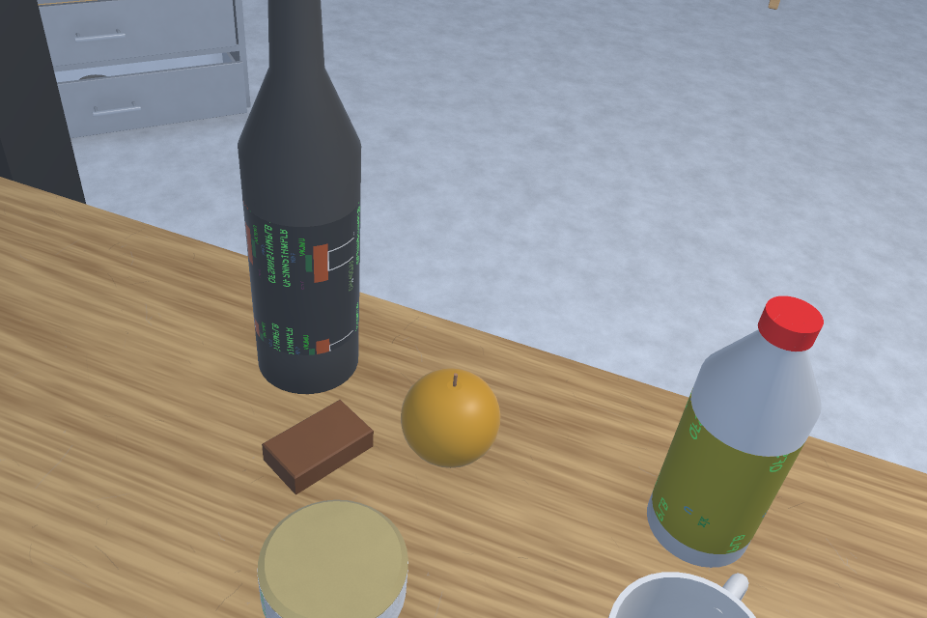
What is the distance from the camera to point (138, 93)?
2.001 m

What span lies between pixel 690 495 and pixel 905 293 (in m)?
1.613

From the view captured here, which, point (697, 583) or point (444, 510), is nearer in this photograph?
point (697, 583)

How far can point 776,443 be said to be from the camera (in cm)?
45.1

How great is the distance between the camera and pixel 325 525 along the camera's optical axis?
0.486 m

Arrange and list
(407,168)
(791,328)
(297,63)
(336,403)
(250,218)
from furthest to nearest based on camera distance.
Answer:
1. (407,168)
2. (336,403)
3. (250,218)
4. (297,63)
5. (791,328)

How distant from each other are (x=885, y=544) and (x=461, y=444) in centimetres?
29.4

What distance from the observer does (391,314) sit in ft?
2.251

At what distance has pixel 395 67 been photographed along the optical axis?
2.501 meters

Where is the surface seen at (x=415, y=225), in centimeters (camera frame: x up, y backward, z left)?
(19.0, -188.2, 10.9)

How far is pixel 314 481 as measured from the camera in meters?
0.547

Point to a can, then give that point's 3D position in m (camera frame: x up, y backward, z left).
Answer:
[333, 564], at (-0.144, -0.467, 0.073)

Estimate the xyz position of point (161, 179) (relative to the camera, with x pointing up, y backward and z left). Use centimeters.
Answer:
(30.3, -193.0, 70.3)

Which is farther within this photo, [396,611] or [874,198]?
[874,198]

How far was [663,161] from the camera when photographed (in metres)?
2.212

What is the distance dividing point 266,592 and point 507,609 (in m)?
0.142

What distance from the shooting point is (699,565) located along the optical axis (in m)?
0.529

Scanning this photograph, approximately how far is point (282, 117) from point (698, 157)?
1939 millimetres
